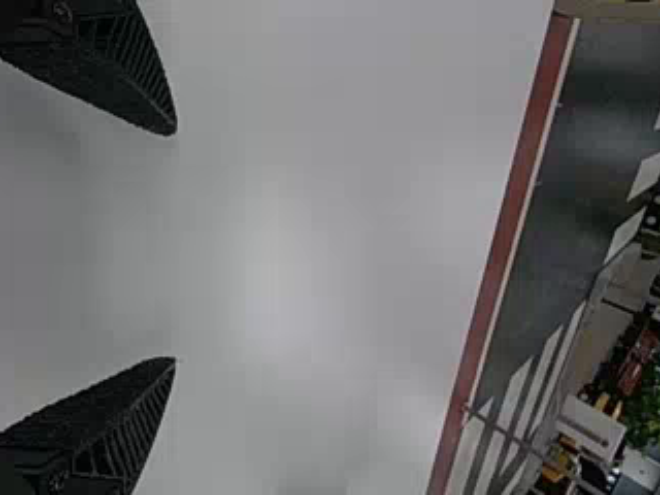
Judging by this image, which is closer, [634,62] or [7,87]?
[7,87]

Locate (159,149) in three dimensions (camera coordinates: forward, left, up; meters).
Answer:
(0.253, 0.094, 0.055)

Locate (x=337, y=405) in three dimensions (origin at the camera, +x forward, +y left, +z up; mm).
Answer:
(470, -8, -166)

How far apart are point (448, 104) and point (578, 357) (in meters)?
7.63

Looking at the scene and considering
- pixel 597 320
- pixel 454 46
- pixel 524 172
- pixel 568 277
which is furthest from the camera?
pixel 597 320

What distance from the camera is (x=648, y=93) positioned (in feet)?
14.42

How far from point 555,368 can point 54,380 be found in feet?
21.59

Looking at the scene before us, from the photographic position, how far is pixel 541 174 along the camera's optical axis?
115.74 inches

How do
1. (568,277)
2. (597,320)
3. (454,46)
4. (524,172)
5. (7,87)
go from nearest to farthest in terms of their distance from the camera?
(7,87)
(454,46)
(524,172)
(568,277)
(597,320)

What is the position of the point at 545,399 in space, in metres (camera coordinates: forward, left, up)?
(6.054, -3.007, -2.116)

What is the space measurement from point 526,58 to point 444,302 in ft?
0.96

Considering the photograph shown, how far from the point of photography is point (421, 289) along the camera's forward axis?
20.05 inches

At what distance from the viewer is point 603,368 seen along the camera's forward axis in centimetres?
926.0

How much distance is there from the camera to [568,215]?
380.4 cm

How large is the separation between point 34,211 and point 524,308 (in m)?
4.11

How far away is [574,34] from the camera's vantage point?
2.50 meters

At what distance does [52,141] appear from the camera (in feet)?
0.73

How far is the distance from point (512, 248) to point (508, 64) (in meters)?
2.78

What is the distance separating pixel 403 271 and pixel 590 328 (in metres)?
7.48

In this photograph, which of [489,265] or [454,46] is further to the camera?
[489,265]

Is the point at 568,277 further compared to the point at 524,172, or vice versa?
the point at 568,277

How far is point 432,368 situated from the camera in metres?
0.60

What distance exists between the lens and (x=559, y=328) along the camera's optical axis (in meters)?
5.31
